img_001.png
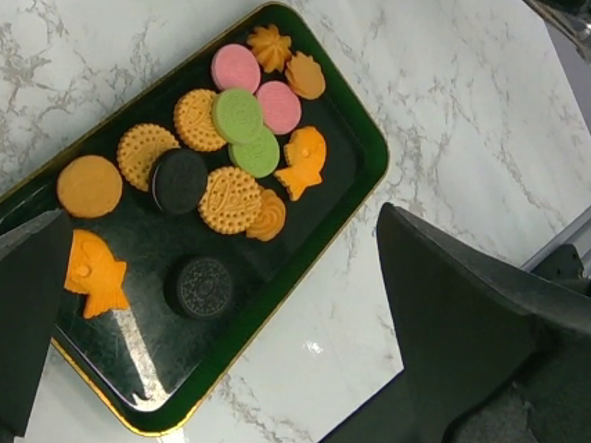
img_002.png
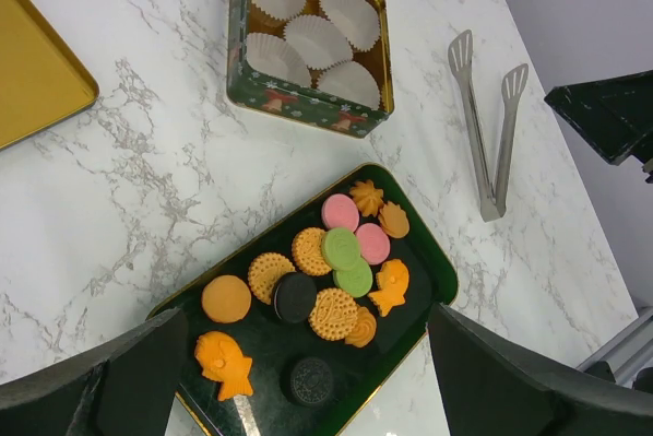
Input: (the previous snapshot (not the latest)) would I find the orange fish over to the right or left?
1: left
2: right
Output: 1
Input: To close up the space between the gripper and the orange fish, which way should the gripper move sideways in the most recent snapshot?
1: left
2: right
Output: 1
